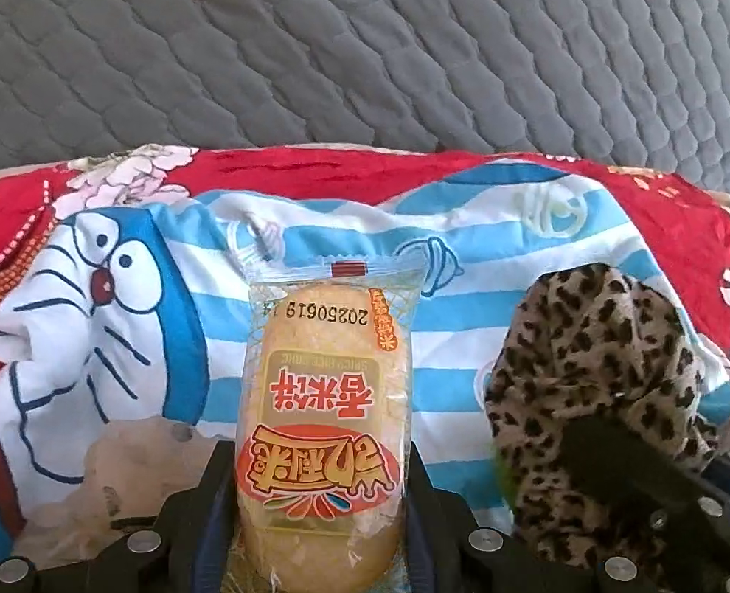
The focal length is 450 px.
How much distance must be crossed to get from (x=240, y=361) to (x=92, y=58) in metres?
0.342

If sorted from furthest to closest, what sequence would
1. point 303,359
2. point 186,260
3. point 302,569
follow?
point 186,260, point 303,359, point 302,569

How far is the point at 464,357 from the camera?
210mm

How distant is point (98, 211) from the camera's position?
202 millimetres

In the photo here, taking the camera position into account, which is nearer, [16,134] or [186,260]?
[186,260]

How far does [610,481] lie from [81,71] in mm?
475

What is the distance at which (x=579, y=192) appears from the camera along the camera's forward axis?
218 mm

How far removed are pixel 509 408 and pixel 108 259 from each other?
0.179m

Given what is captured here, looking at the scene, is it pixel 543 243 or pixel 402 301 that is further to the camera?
pixel 543 243

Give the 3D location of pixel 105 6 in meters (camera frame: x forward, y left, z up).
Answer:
(0.301, 0.222, 0.271)

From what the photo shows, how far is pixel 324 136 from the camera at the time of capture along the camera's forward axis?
0.421 m

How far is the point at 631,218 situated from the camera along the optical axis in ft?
1.031

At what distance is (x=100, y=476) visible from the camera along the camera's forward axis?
0.102 m

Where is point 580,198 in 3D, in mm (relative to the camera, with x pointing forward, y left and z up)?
(218, -114, 53)

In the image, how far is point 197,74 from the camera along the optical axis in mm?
362

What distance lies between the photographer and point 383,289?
121mm

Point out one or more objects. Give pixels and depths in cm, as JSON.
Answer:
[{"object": "wrapped snack cake", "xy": [322, 434], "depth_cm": 9.5}, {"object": "blue-and-white striped cartoon cloth", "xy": [474, 243], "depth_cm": 21.7}, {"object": "big grey quilted cushion", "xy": [327, 15], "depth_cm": 35.5}]

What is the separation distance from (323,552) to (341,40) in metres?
0.407
